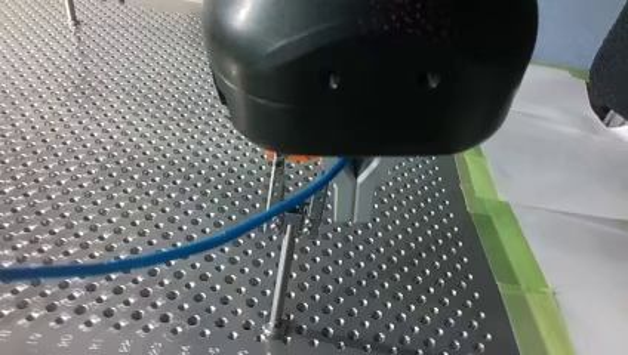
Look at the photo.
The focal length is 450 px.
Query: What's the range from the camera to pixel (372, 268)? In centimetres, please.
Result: That's 39.8 cm.
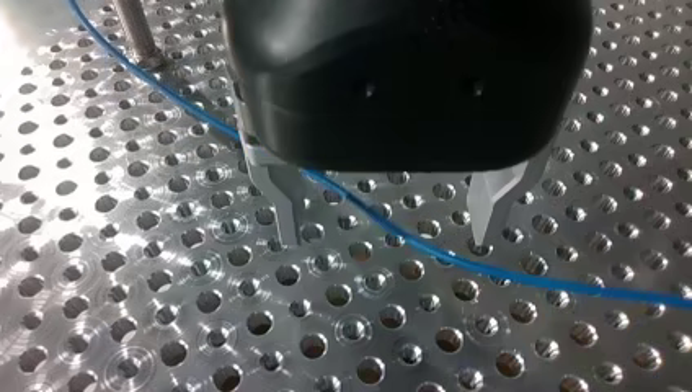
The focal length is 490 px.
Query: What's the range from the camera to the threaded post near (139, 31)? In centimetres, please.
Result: That's 23.3 cm.
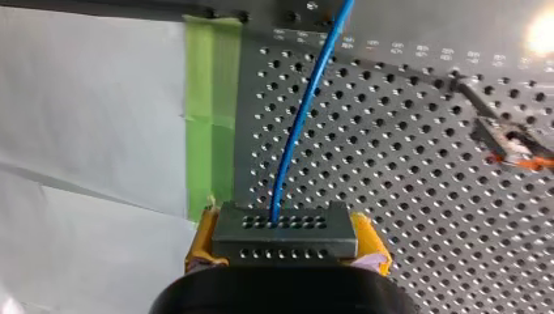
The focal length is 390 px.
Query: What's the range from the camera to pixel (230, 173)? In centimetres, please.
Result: That's 40.4 cm.
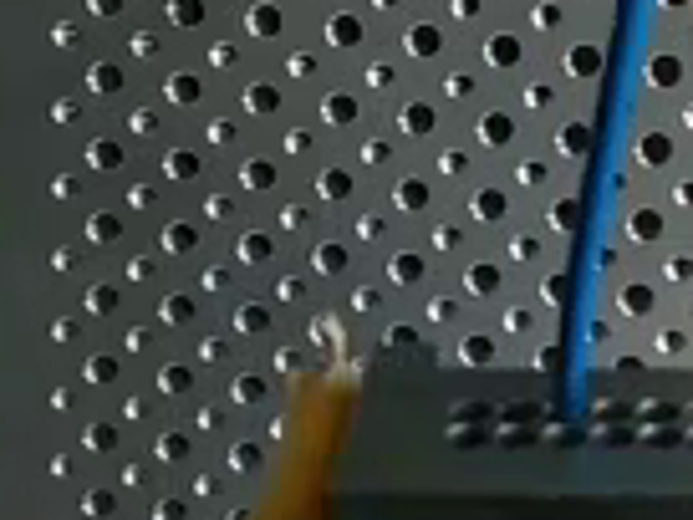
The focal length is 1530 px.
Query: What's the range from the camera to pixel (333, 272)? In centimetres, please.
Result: That's 40.8 cm.
